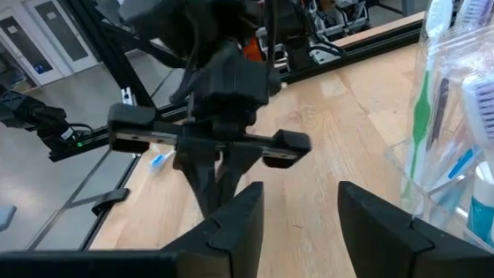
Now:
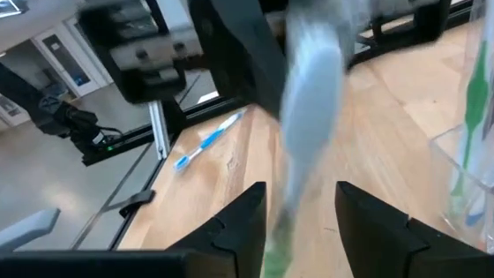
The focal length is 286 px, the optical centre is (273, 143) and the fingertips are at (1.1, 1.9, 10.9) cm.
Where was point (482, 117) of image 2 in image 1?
[426, 133]
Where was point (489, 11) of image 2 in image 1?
[431, 45]
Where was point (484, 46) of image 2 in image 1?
[427, 75]
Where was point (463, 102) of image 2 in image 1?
[411, 119]
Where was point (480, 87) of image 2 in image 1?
[424, 108]
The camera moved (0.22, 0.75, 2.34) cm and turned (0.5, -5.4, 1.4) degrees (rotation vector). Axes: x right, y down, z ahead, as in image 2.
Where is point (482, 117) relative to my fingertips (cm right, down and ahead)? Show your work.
Match in image 1: (426, 133)
Lens distortion: small
Without the rotation = (426, 133) rotated by (-0.5, 5.4, -1.4) degrees = (462, 131)
Disparity in x = 462 - 482 = -20 px
Pixels from centre = 462 - 273 = 189 px
Depth = (focal length · move right - pixels from centre · move ahead) / disparity = (286 · 0.22 - 189 · 2.34) / (-20) = (62.92 - 442.26) / (-20) = -379.34 / (-20) = 19.0 cm
Right of the camera ≈ 14.1 cm
Down from the camera ≈ -1.7 cm
From the fingertips = (right, down, depth) - fingertips = (14.1, -1.7, 19.0) - (1.1, 1.9, 10.9) = (13.0, -3.6, 8.1) cm
Between the fingers? no
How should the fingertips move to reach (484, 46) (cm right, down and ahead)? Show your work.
Match in image 1: (427, 75)
Lens distortion: small
Without the rotation = (427, 75) rotated by (-0.5, 5.4, -1.4) degrees = (462, 69)
Disparity in y = 69 - 46 = 23 px
Pixels from centre = 69 - 143 = -74 px
Depth = (focal length · move down - pixels from centre · move ahead) / disparity = (286 · 0.75 - (-74) · 2.34) / 23 = (214.5 - (-173.16)) / 23 = 387.66 / 23 = 16.9 cm
Right of the camera ≈ 12.7 cm
Down from the camera ≈ -5.8 cm
From the fingertips = (right, down, depth) - fingertips = (12.7, -5.8, 16.9) - (1.1, 1.9, 10.9) = (11.6, -7.7, 6.0) cm
Between the fingers? no
